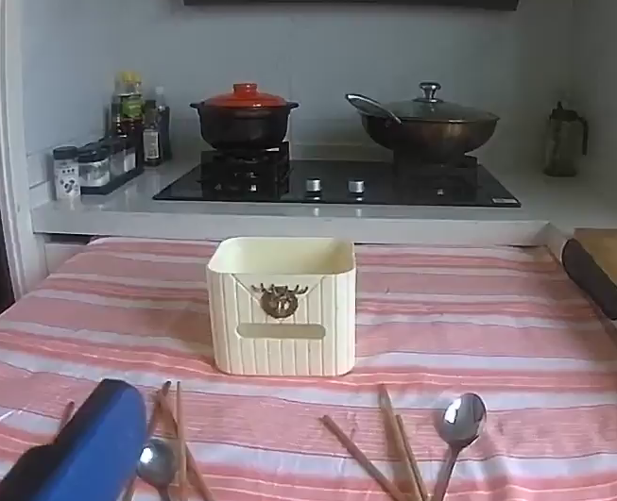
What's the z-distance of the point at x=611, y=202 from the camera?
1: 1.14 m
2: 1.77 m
1

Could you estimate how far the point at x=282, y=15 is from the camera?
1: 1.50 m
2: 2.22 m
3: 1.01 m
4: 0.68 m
1

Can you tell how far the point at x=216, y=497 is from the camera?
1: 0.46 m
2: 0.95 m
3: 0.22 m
1

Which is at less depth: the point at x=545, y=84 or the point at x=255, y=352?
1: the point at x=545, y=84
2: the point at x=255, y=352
2

